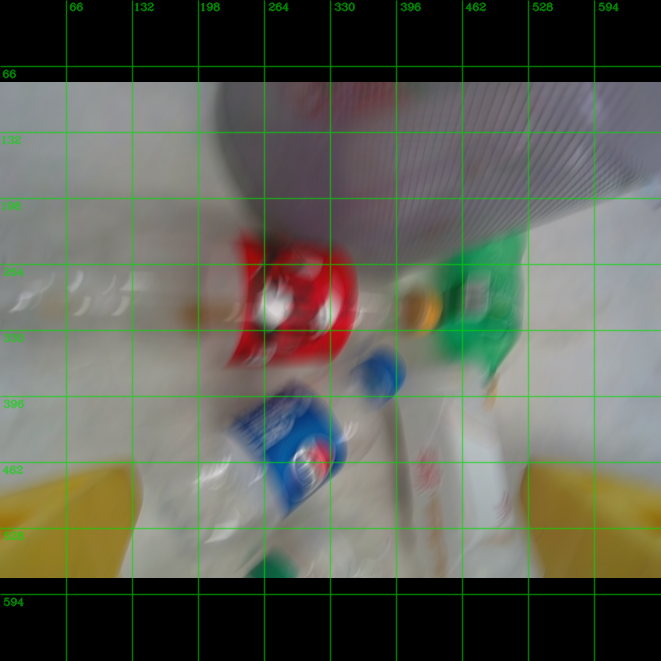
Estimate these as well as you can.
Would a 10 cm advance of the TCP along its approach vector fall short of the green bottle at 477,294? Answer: yes
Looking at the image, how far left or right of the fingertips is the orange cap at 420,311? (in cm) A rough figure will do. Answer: right: 7
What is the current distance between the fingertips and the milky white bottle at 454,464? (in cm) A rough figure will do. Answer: 19
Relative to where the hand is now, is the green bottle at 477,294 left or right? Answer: right
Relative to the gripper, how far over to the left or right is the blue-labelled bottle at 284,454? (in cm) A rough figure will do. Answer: left: 2
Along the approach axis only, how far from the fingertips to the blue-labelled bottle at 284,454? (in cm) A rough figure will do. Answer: 8
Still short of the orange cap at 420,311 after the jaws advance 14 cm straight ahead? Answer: yes
